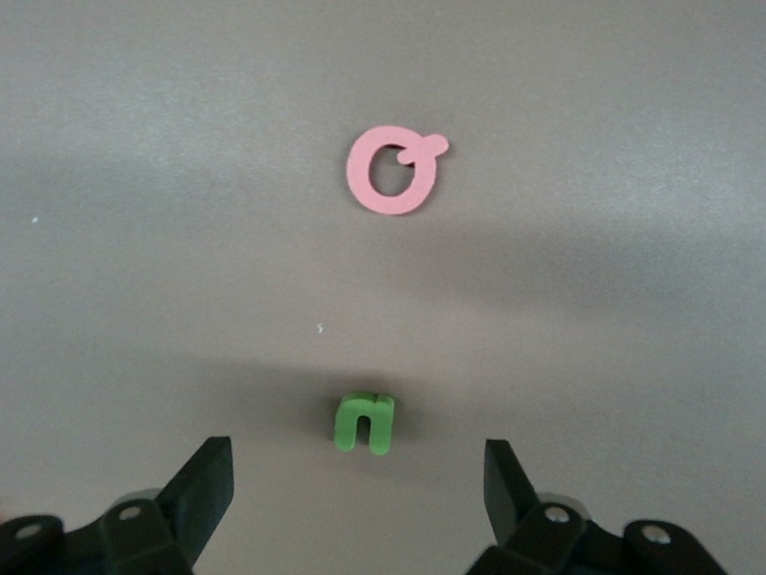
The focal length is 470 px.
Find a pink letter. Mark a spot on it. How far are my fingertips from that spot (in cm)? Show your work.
Where the fingertips would meet: at (357, 468), depth ≈ 16.4 cm
Pink letter: at (421, 150), depth ≈ 16.9 cm
Forward = object depth - fingertip depth = 16.9 - 16.4 = 0.5 cm
Right of the fingertips ≈ 2.3 cm
Down from the fingertips ≈ -11.4 cm
Total distance = √(forward² + right² + down²) = √(0.5² + 2.3² + (-11.4)²) = 11.6 cm
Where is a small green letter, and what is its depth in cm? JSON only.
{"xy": [363, 404], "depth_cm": 19.0}
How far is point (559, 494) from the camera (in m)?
0.202
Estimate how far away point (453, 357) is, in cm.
19.3
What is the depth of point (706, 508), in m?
0.200
